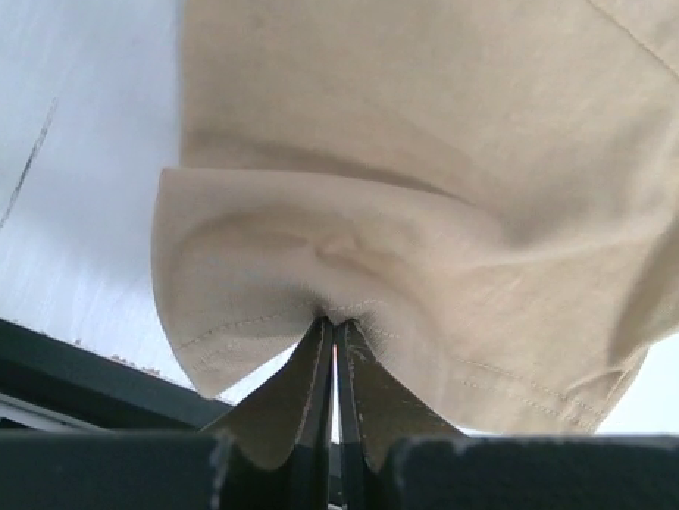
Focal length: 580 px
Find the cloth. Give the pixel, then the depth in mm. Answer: <456, 200>, 178mm
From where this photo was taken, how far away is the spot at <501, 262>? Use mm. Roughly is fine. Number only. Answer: 183
